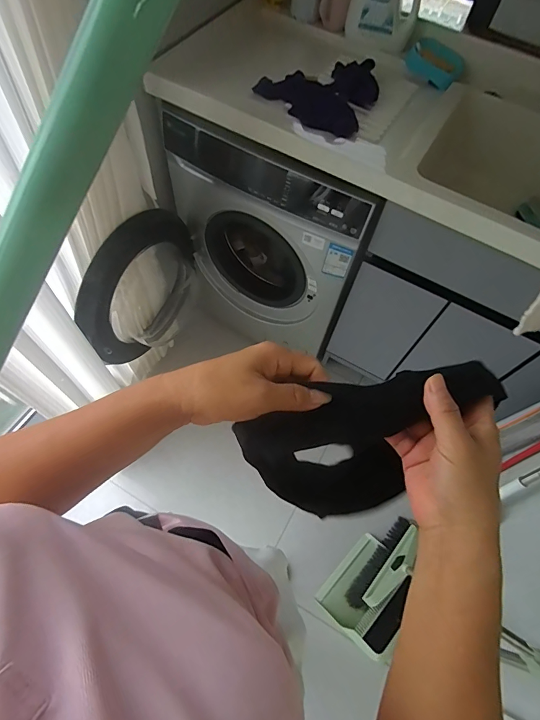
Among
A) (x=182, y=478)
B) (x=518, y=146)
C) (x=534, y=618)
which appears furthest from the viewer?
(x=182, y=478)

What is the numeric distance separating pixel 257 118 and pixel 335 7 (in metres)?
0.449

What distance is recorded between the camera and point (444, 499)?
0.897 feet

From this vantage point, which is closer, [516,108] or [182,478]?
[516,108]

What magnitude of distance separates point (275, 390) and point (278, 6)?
1.290 meters

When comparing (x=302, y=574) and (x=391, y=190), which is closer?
(x=391, y=190)

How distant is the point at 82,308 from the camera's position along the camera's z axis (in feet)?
3.251

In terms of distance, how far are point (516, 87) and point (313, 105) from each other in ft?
1.740

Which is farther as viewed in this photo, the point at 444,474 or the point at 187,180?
the point at 187,180

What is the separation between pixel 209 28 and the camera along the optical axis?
98.6 cm

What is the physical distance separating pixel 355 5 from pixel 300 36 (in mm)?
149

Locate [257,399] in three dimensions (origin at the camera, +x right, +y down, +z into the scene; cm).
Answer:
(-0.9, 3.0, 29.0)

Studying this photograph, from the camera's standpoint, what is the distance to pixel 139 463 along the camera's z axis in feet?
4.595

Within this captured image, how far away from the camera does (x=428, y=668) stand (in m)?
0.263

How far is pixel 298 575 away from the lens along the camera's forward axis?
4.059 feet

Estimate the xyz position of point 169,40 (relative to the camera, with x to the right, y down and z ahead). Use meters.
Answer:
(-0.245, -0.782, 0.944)

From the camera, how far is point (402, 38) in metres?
1.002

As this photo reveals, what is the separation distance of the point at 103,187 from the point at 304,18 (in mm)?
776

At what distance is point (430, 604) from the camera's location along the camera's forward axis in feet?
0.899

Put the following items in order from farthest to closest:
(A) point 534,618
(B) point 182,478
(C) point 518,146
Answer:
1. (B) point 182,478
2. (C) point 518,146
3. (A) point 534,618

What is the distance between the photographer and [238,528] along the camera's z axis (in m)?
1.352

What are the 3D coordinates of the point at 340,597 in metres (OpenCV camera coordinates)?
(0.219, 0.737, 1.199)

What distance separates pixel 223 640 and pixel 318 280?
39.65 inches
